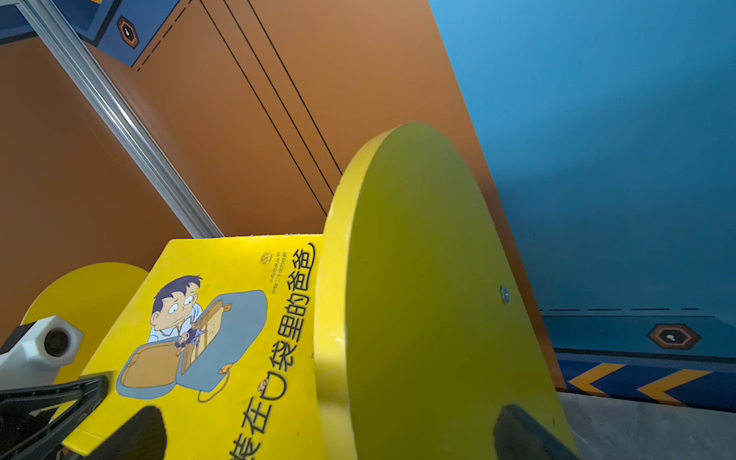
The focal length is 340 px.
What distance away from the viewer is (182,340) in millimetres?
197

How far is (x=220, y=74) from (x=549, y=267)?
0.54 m

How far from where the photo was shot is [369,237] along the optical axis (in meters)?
0.11

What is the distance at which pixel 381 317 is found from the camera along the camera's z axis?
0.362 ft

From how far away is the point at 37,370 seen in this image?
0.23 metres

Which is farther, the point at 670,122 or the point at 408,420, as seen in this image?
the point at 670,122

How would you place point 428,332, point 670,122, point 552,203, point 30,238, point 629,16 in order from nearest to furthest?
point 428,332
point 629,16
point 670,122
point 552,203
point 30,238

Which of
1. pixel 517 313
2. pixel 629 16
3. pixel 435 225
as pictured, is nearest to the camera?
pixel 435 225

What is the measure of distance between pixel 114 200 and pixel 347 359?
0.73 meters

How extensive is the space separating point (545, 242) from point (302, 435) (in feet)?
1.36

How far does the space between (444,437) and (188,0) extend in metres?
0.57

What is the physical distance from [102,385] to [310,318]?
0.14 m

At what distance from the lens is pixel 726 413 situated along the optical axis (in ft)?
1.59

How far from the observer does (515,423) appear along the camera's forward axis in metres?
0.09

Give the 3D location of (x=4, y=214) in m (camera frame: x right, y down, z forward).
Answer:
(-0.595, -0.024, 0.487)

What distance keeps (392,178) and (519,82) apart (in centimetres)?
30.4

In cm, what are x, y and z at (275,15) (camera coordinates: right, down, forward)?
(-12.0, -25.7, 42.3)

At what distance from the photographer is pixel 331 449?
9.2cm

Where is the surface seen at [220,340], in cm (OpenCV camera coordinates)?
(-8.7, 6.0, 18.8)

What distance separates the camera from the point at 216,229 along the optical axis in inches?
29.78

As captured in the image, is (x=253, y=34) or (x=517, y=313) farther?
(x=253, y=34)

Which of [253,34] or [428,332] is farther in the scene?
[253,34]

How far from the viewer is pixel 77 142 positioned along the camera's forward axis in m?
0.58
